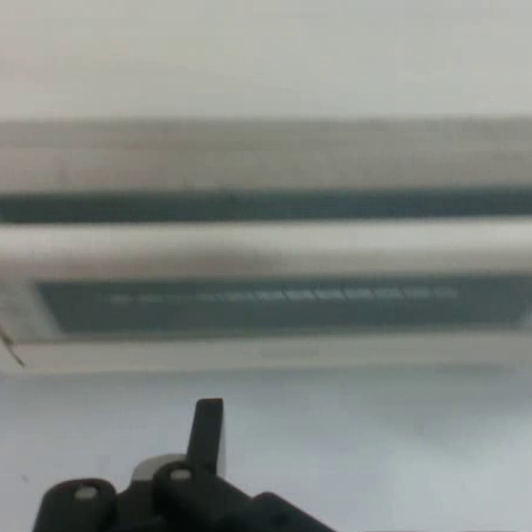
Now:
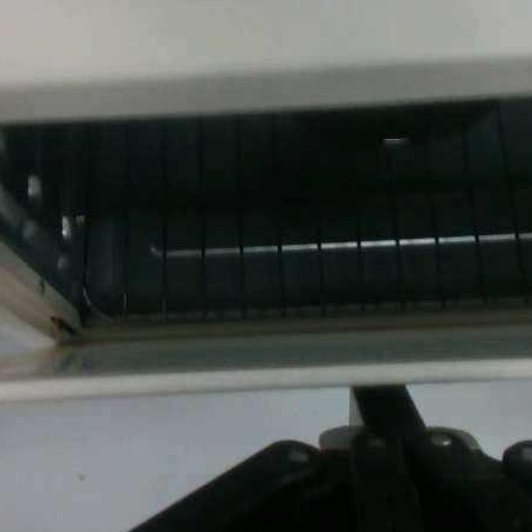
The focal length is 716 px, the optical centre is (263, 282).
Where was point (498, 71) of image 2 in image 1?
[301, 133]
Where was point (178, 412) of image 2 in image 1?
[111, 420]
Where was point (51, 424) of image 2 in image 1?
[3, 431]
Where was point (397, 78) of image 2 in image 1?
[247, 134]
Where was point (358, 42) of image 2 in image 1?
[225, 112]
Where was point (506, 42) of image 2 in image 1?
[304, 117]
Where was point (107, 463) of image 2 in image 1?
[49, 461]
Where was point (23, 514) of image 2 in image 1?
out of view
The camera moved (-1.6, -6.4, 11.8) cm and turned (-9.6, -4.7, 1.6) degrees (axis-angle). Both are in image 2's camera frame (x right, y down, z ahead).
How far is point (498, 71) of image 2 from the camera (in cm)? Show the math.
Match in image 1: (301, 133)
Lens distortion: small
With the camera's turn undone = (301, 133) rotated by (9.6, 4.7, -1.6) degrees = (358, -2)
Shift in x = 358 - 498 = -140 px
Pixels from centre = 358 - 263 = 95 px
Depth = (focal length × move right - pixels from centre × move ahead) / shift = (716 × (-1.6) - 95 × 11.8) / (-140) = (-1145.6 - 1121) / (-140) = -2266.6 / (-140) = 16.2 cm
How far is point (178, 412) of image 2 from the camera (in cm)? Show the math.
Match in image 1: (111, 420)
Lens distortion: small
With the camera's turn undone = (111, 420) rotated by (9.6, 4.7, -1.6) degrees = (176, 301)
Shift in y = 301 - 412 = -111 px
Pixels from centre = 301 - 282 = 19 px
Depth = (focal length × move down - pixels from centre × move ahead) / shift = (716 × (-6.4) - 19 × 11.8) / (-111) = (-4582.4 - 224.2) / (-111) = -4806.6 / (-111) = 43.3 cm
